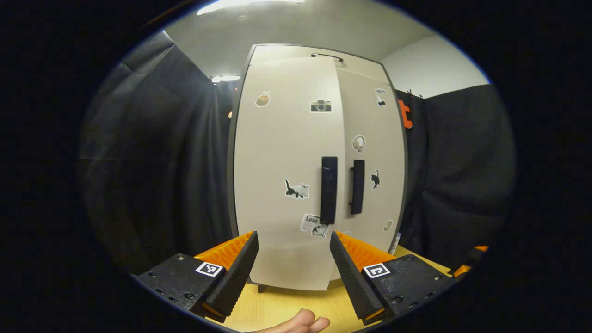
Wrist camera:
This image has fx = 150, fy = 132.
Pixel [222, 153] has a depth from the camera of 86.2 centimetres.
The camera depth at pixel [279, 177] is 33.2 centimetres.
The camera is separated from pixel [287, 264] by 33.2 centimetres.
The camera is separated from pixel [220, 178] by 84.8 centimetres.
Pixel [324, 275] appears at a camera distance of 33.9 centimetres.
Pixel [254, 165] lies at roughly 32.8 centimetres from the camera.
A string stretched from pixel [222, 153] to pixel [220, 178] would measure 18.1 centimetres.
